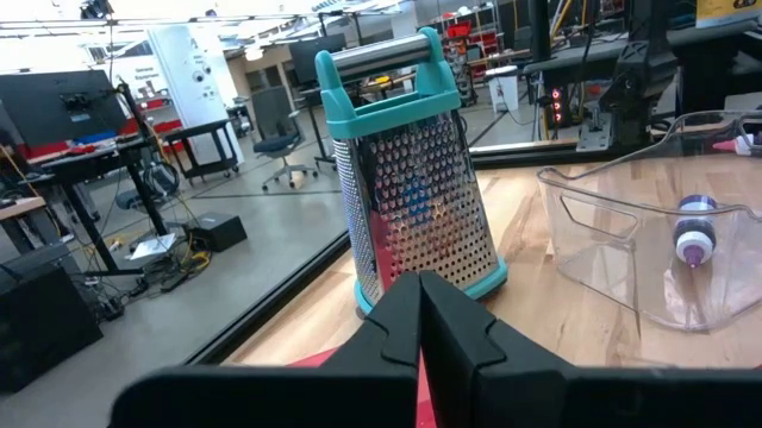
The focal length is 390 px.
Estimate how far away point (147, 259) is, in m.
2.932
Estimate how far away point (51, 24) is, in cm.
381.2
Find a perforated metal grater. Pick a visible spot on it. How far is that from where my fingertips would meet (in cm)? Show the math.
Where the fingertips would meet: pixel (419, 284), depth ≈ 11.0 cm
Perforated metal grater: pixel (417, 219), depth ≈ 33.4 cm
Forward = object depth − fingertip depth = 33.4 − 11.0 = 22.4 cm
Right of the fingertips ≈ 1.9 cm
Down from the fingertips ≈ -1.7 cm
Total distance = √(forward² + right² + down²) = √(22.4² + 1.9² + (-1.7)²) = 22.5 cm
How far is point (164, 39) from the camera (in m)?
4.287
